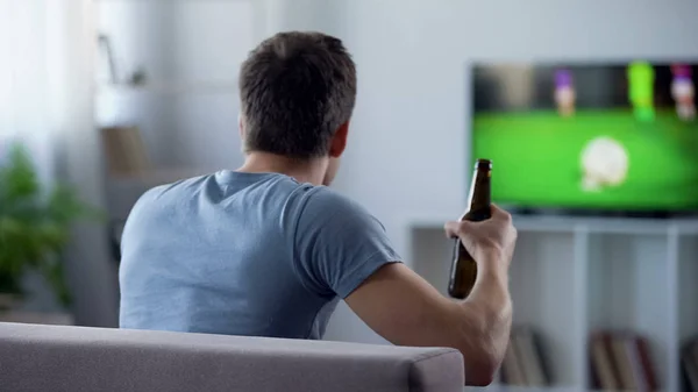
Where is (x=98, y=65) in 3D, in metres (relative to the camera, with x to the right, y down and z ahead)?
(-1.06, -0.55, 4.86)

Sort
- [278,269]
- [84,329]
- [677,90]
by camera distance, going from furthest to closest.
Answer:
1. [677,90]
2. [278,269]
3. [84,329]

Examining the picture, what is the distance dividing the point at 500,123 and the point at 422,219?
1.67 feet

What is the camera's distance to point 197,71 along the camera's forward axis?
507cm

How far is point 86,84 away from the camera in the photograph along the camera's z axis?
4594 millimetres

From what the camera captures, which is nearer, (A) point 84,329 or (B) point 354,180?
(A) point 84,329

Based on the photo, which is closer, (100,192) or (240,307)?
(240,307)

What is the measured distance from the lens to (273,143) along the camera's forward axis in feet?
5.56

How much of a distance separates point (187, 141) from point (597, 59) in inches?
71.9

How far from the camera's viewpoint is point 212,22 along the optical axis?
507 cm

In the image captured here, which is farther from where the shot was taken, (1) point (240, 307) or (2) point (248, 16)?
(2) point (248, 16)

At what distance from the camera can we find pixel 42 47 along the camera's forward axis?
14.7 ft

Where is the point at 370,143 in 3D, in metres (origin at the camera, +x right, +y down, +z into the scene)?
(0.09, -0.23, 5.03)

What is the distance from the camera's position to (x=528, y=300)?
4809mm

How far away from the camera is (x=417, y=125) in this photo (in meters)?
4.96

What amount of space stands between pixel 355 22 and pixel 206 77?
70 cm

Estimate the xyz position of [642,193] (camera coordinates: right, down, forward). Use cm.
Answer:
(116, -1, 452)

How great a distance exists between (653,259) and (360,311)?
11.6 ft

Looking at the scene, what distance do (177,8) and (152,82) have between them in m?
0.36

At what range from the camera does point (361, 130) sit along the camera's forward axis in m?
5.04

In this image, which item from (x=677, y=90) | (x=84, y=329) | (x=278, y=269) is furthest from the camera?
(x=677, y=90)

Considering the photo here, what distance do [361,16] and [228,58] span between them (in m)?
0.61

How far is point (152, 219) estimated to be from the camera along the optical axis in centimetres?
160
